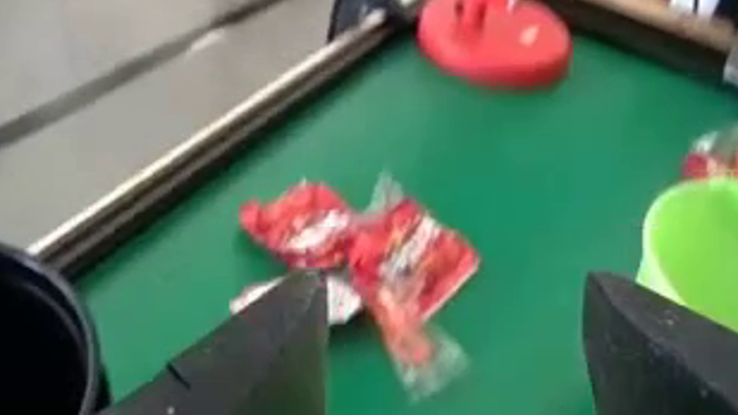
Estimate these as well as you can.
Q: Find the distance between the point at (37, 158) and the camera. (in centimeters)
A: 174.6
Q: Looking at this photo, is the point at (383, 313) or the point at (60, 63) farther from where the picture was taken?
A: point at (60, 63)
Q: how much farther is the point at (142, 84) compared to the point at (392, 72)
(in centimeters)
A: 136.3
